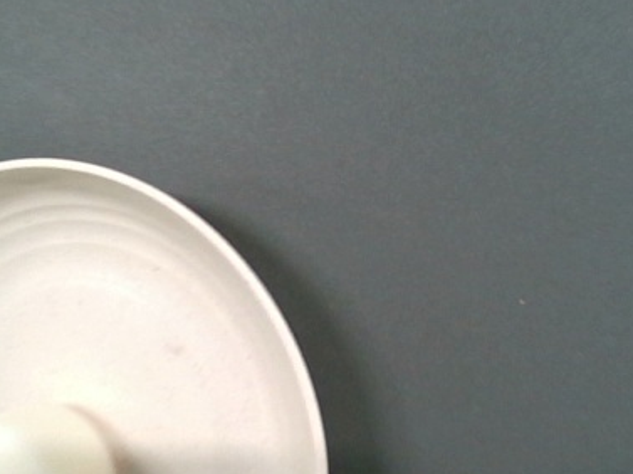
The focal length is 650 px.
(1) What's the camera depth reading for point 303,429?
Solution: 0.186 m
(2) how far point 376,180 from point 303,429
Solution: 0.080 m
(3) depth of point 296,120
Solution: 0.213 m
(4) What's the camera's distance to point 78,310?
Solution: 0.218 m
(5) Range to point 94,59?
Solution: 0.230 m
